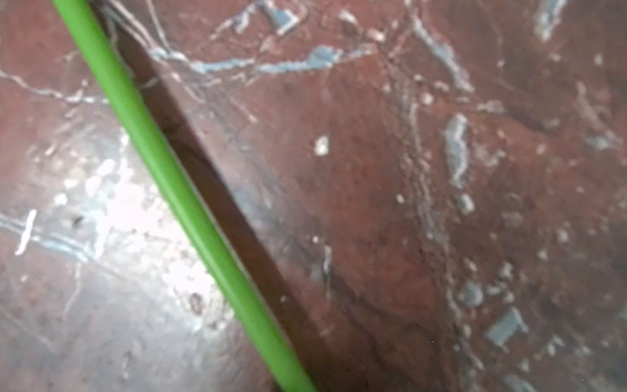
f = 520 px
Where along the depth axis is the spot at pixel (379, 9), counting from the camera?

Approximately 3.3 in.

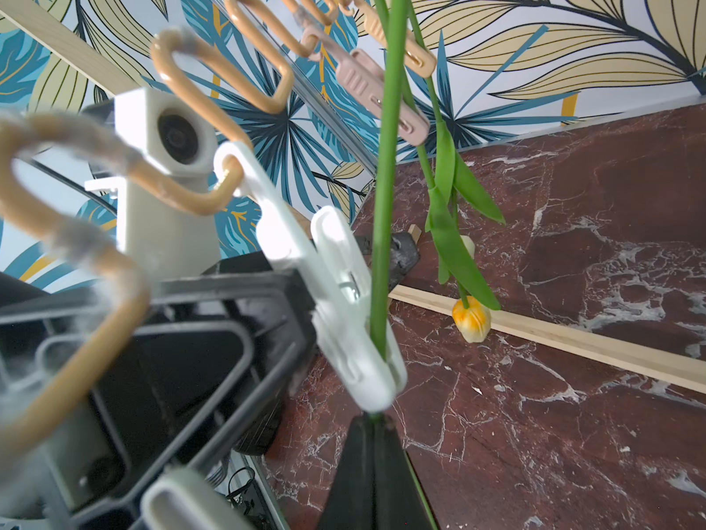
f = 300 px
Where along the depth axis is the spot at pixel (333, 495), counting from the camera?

Approximately 2.6 in.

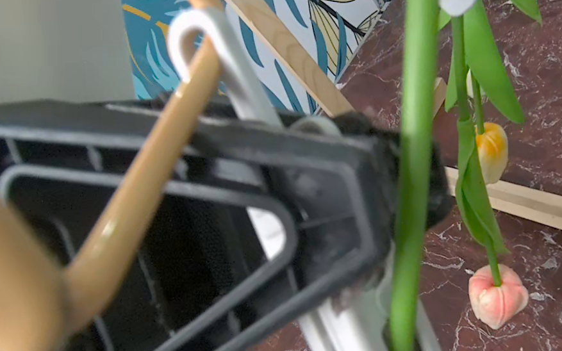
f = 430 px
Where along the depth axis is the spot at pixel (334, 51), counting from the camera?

Approximately 34.6 in.

